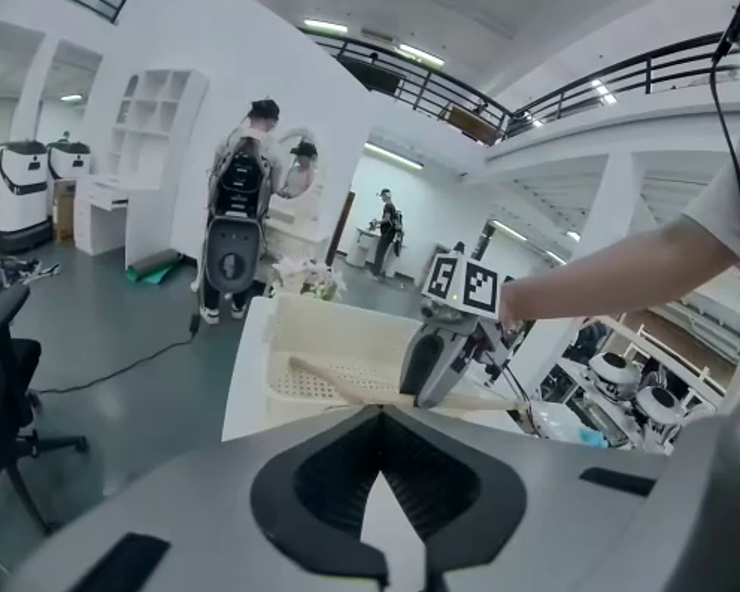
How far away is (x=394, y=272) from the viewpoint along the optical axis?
4.459 meters

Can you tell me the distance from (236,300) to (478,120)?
4.241m

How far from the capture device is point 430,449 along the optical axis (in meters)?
0.069

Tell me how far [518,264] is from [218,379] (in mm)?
5716

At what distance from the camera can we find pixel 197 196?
6.006 ft

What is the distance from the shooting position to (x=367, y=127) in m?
1.773

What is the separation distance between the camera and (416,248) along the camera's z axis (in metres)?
4.502

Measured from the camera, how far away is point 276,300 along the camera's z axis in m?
0.396

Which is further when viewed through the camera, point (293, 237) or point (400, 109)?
point (400, 109)

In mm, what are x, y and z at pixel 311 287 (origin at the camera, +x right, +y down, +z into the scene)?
(-129, -20, 484)

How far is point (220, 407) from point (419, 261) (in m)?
4.250

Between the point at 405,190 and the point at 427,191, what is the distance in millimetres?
453

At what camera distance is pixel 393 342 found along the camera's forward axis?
1.818ft

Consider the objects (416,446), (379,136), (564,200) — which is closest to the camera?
(416,446)

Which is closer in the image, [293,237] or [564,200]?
[293,237]

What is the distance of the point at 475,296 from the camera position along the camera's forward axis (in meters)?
0.242

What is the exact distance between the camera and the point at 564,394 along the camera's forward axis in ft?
5.102

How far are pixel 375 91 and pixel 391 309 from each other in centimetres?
345.5

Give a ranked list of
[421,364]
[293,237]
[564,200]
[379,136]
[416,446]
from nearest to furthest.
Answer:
[416,446] < [421,364] < [293,237] < [564,200] < [379,136]

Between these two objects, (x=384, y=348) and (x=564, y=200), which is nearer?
(x=384, y=348)

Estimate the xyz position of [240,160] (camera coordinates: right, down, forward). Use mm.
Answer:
(-788, -825, 1147)

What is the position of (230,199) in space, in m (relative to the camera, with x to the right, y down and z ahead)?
(-0.883, -0.613, 1.237)

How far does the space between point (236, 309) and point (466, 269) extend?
1835mm
